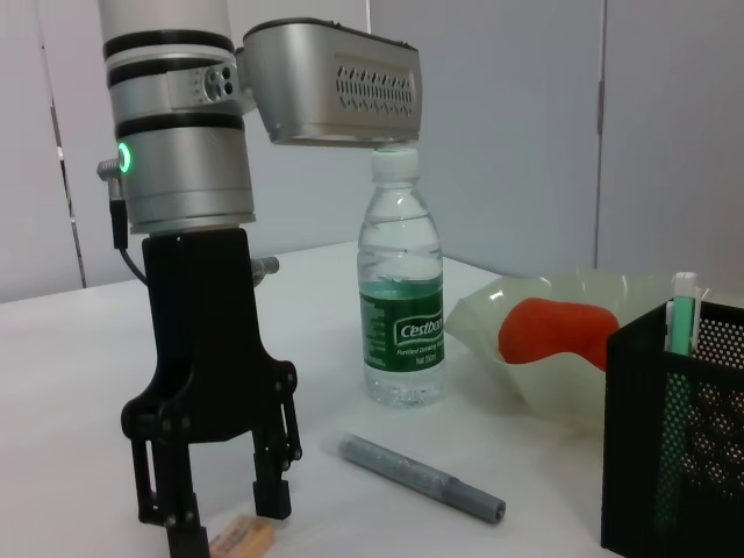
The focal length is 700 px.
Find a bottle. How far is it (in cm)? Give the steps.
Pixel: (399, 260)
Opposite edges: (358, 277), (442, 276)
Size in pixels = sqrt((442 - 358)^2 + (277 - 276)^2) = 84 px
Physical size ≈ 5.8 cm
Depth = focal length * physical size / size in pixels = 700 * 5.8 / 84 = 48.3 cm
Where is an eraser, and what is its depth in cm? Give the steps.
Pixel: (247, 537)
Opposite edges: (216, 536), (273, 536)
Size in pixels = 273 - 216 = 57 px
Physical size ≈ 2.8 cm
Depth = focal length * physical size / size in pixels = 700 * 2.8 / 57 = 34.4 cm
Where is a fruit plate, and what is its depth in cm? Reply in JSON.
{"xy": [562, 388], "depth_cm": 43.6}
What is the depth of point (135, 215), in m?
0.298
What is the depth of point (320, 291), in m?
0.786
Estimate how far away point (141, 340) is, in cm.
66.4
